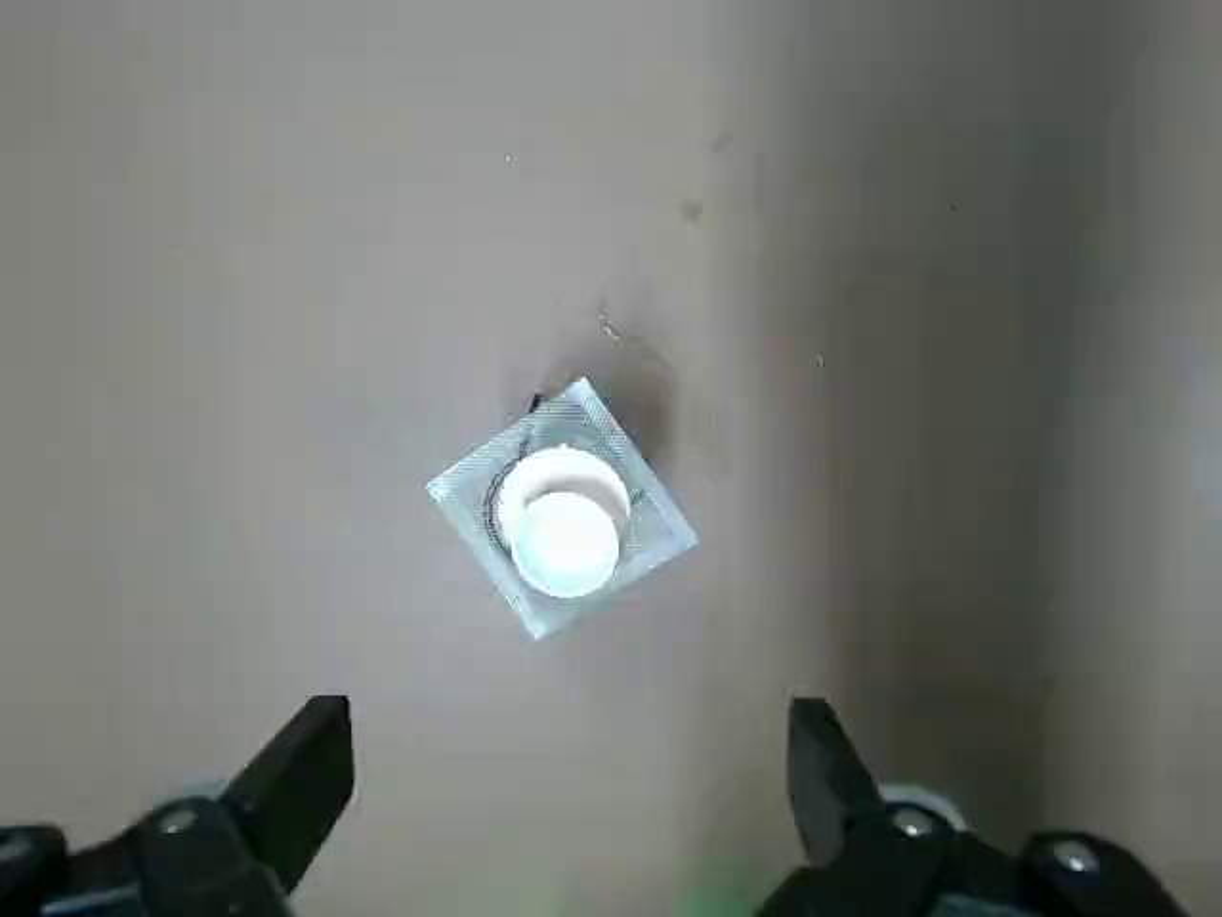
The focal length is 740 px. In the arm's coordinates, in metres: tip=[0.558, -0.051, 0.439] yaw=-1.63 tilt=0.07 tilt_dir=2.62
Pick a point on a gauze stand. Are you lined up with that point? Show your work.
Gauze stand: at (568, 545)
Going straight down, the gripper lands at: (624, 457)
Gap right in the picture ≈ -0.034 m
Gap up in the picture ≈ -0.050 m
Picture right, in the arm's axes = (cos(yaw), sin(yaw)) = (cos(-1.63), sin(-1.63)) = (-0.059, -0.998)
Picture up, in the arm's axes = (-sin(yaw), cos(yaw)) = (0.998, -0.059)
Move = gap right · picture right + gap up · picture up = -0.034 · (-0.059, -0.998) + (-0.050) · (0.998, -0.059) = (-0.048, 0.037) m
New position = tip + move = (0.558, -0.051) + (-0.048, 0.037) = (0.510, -0.014) m
Distance to move = √((-0.048)² + 0.037²) = 0.061 m
Lined up (within 0.02 m)? 0.061 ≥ 0.02, so no
